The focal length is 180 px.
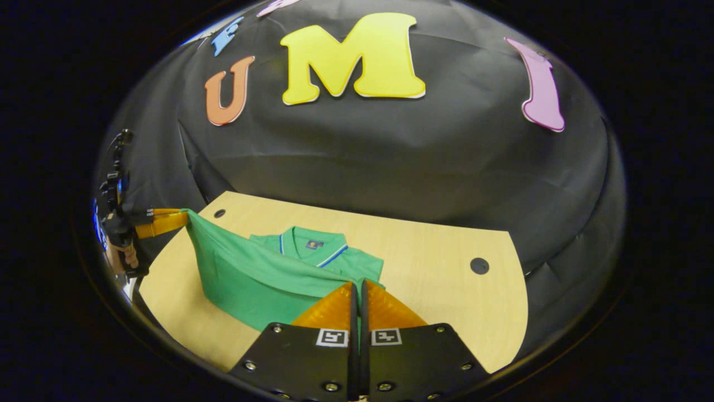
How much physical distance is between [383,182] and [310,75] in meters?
0.363

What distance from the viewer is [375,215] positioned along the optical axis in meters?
0.522

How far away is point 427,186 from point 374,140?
0.174m

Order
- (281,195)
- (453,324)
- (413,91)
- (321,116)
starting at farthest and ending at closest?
(281,195)
(321,116)
(413,91)
(453,324)

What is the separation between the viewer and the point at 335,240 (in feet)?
1.396

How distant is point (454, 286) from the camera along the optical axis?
0.980 feet

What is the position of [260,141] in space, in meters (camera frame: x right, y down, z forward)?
(-0.299, -0.225, 0.452)

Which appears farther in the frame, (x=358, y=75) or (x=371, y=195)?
(x=371, y=195)

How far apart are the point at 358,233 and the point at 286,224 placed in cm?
21.2

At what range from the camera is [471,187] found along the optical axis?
36.8 cm

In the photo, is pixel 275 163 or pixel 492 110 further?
pixel 275 163

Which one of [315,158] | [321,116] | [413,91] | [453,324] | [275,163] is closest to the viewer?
[453,324]

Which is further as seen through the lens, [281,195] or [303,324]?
[281,195]

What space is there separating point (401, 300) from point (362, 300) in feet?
0.787

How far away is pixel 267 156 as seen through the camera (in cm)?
48.0

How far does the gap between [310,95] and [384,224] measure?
0.427 meters

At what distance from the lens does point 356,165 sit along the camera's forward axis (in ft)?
1.398

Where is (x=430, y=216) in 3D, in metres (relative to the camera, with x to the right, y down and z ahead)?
(0.200, 0.031, 0.467)

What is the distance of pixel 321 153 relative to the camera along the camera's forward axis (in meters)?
0.432

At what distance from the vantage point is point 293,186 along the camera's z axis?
539mm

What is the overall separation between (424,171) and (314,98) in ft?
1.068

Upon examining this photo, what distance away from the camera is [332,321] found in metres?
0.080

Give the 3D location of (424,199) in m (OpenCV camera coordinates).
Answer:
(0.171, -0.020, 0.435)
